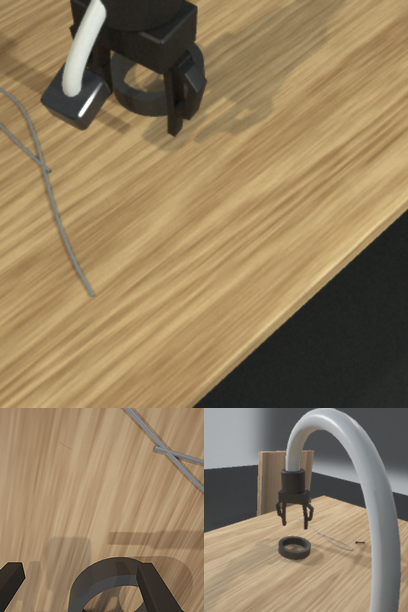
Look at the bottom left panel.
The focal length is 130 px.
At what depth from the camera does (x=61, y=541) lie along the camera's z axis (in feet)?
0.385

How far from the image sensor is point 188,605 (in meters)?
0.164

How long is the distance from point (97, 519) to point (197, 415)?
0.115 metres

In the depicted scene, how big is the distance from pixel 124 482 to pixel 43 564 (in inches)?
4.22

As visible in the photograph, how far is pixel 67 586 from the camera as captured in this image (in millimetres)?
132

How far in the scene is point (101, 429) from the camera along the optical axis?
0.316 feet

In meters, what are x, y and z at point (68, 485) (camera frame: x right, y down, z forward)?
(-0.028, -0.020, 0.104)

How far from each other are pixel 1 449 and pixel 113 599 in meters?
0.177

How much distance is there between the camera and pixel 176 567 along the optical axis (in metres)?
0.144

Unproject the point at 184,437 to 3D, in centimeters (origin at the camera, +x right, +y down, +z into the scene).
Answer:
(6.7, -5.9, 10.6)

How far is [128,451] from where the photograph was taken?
0.339 feet

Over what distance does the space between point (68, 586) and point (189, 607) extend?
0.157 metres

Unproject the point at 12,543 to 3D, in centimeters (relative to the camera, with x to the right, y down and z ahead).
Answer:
(-7.9, 2.9, 11.2)

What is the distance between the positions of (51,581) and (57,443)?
0.417ft

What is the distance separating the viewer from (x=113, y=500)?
0.370 ft

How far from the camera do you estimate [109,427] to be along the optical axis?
3.81 inches

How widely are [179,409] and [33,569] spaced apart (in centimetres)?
18.5

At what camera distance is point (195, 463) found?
11.3 centimetres
